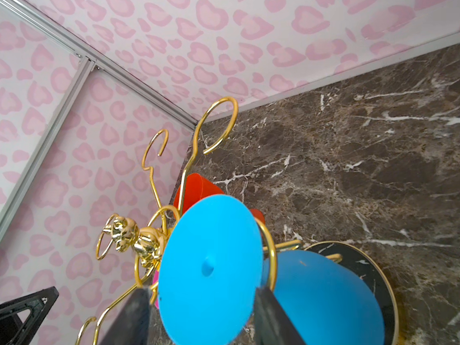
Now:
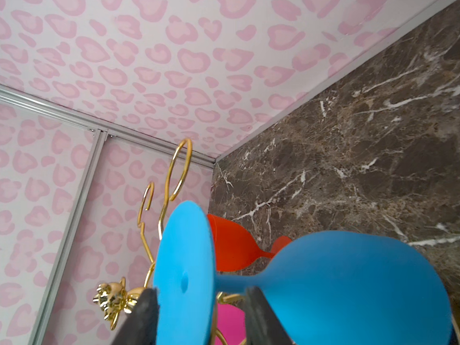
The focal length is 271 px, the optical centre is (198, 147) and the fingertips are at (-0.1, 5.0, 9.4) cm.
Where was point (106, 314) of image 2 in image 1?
[118, 246]
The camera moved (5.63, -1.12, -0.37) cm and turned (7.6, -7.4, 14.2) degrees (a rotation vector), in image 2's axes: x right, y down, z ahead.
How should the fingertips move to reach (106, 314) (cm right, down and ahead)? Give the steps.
In image 1: (118, 246)
Lens distortion: small
With the camera's turn undone = (118, 246) rotated by (-7.6, 7.4, -14.2) degrees = (183, 299)
Shift in x = 183 − 106 = 77 px
Pixels from centre = 183 − 198 = -15 px
Depth = (focal length × move right − pixels from centre × move ahead) / shift = (271 × 5.63 − (-15) × (-0.37)) / 77 = (1525.73 − 5.55) / 77 = 1520.18 / 77 = 19.7 cm
Right of the camera ≈ -6.7 cm
Down from the camera ≈ 11.4 cm
Offset = (right, down, depth) − fingertips = (-6.7, 11.4, 19.7) − (-0.1, 5.0, 9.4) = (-6.6, 6.4, 10.3) cm
Between the fingers? no
